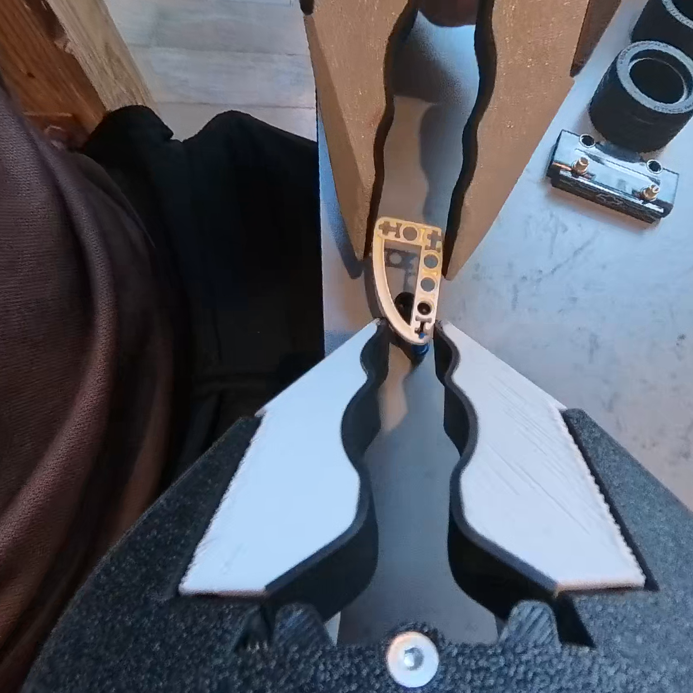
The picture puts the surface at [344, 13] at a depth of 4.8 inches.
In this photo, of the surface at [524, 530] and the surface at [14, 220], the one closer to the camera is the surface at [524, 530].
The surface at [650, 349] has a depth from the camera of 6.5 inches.
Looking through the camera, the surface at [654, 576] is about 2.2 inches away.
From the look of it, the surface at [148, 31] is 45.9 inches from the camera.
